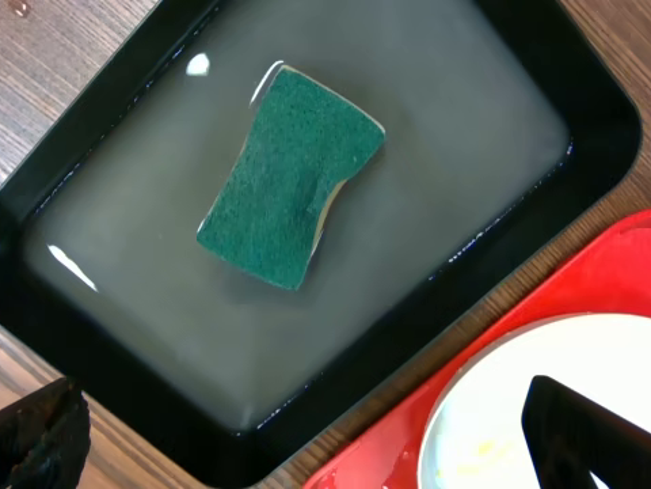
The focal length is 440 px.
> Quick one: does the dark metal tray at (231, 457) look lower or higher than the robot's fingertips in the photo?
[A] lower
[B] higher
[A] lower
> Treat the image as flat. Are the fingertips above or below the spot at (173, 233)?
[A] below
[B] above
[A] below
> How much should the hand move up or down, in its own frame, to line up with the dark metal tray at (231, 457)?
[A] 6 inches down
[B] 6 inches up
[A] 6 inches down
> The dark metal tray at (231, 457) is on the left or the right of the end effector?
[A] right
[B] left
[B] left
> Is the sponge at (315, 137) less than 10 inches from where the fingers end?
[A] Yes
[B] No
[A] Yes
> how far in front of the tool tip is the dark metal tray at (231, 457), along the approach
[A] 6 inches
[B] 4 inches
[B] 4 inches
